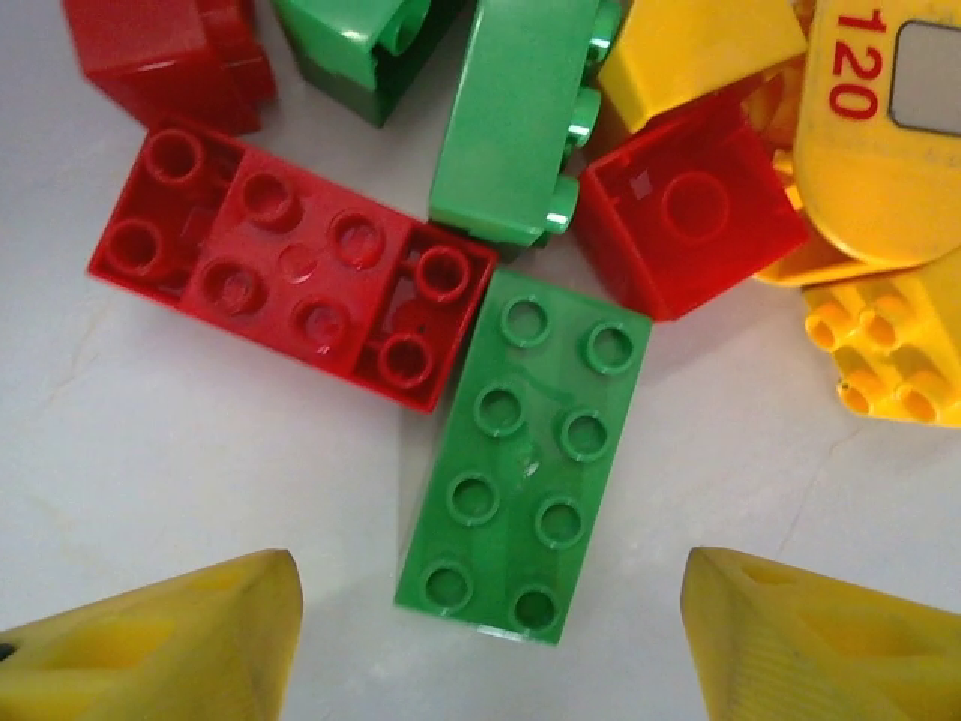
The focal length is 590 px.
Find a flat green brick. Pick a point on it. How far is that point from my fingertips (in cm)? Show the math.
Where the fingertips would meet: pixel (491, 579), depth ~ 9.4 cm
Flat green brick: pixel (524, 458), depth ~ 10.5 cm
Forward = object depth - fingertip depth = 10.5 - 9.4 = 1.1 cm
Right of the fingertips ~ 0.6 cm
Down from the fingertips ~ -1.7 cm
Total distance = sqrt(forward**2 + right**2 + down**2) = sqrt(1.1**2 + 0.6**2 + (-1.7)**2) = 2.1 cm
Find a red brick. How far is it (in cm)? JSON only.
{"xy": [293, 269], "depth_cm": 10.1}
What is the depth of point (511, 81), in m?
0.09
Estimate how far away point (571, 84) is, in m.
0.09
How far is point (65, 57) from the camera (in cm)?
11.5
